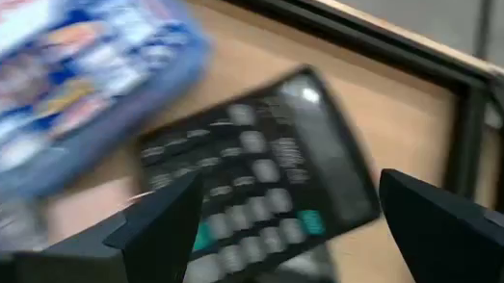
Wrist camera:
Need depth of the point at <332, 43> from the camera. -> roughly 26.2cm
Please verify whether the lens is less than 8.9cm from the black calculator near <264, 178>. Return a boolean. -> false
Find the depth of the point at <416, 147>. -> roughly 26.1cm
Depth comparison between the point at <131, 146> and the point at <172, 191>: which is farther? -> the point at <131, 146>
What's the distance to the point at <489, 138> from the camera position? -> roughly 26.6cm
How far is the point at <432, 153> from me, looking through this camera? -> roughly 26.3cm
